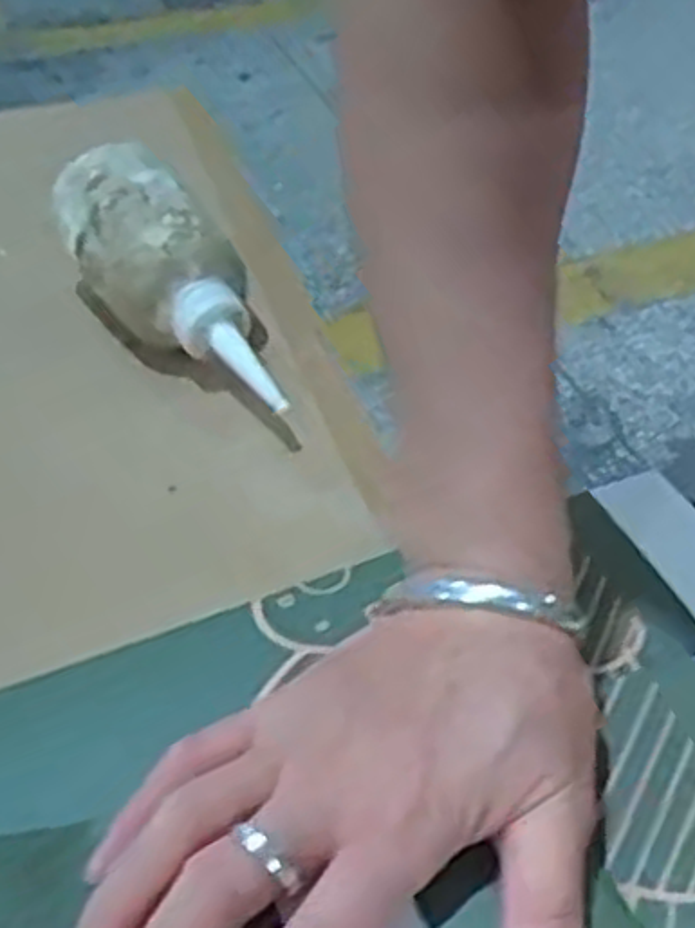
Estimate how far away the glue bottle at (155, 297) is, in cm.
47.9
